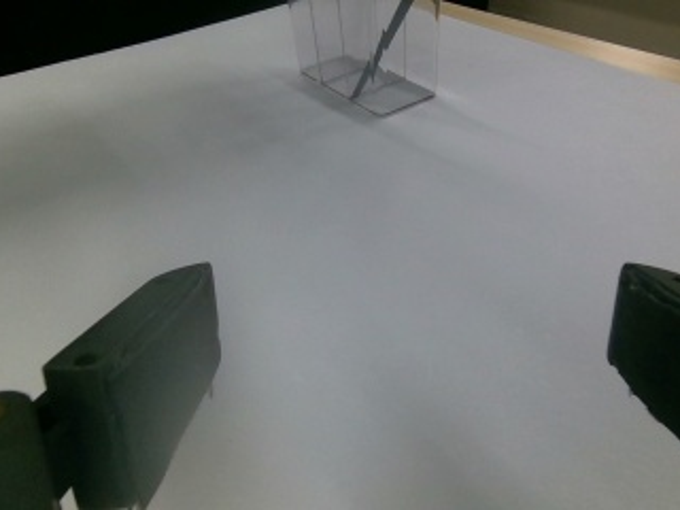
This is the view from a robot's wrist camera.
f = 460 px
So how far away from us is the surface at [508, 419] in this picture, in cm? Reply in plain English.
The surface at [508, 419] has a depth from the camera of 16.4 cm.

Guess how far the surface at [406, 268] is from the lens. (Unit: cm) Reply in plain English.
In camera coordinates, the surface at [406, 268] has a depth of 22.7 cm.

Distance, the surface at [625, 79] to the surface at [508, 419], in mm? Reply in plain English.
The direct distance between the surface at [625, 79] and the surface at [508, 419] works out to 317 mm.

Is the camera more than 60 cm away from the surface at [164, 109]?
no

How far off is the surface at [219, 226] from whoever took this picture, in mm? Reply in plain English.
The camera sees the surface at [219, 226] at a depth of 270 mm.

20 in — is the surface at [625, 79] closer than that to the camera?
yes

